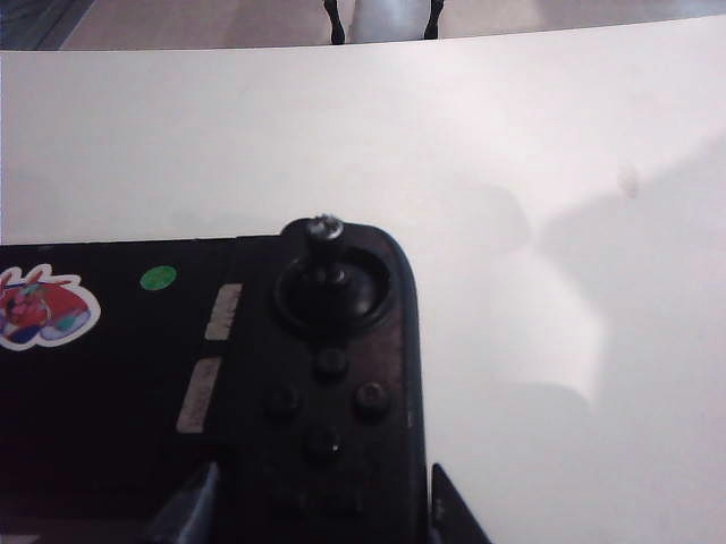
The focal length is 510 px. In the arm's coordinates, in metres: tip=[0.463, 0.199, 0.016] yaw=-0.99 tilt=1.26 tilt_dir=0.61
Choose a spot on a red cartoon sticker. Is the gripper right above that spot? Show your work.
Red cartoon sticker: at (47, 308)
Going straight down, the gripper lands at: (323, 476)
Error right in the image ≈ -0.085 m
Error up in the image ≈ 0.051 m
Image right, in the arm's axes = (cos(yaw), sin(yaw)) = (cos(-0.99), sin(-0.99)) = (0.549, -0.836)
Image up, in the arm's axes = (-sin(yaw), cos(yaw)) = (0.836, 0.549)
Move = error right × image right + error up × image up = -0.085 × (0.549, -0.836) + 0.051 × (0.836, 0.549) = (-0.004, 0.099) m
Target = tip + move = (0.463, 0.199) + (-0.004, 0.099) = (0.459, 0.298) m
Distance to move = √((-0.004)² + 0.099²) = 0.099 m
Lined up (within 0.02 m)? 0.099 ≥ 0.02, so no
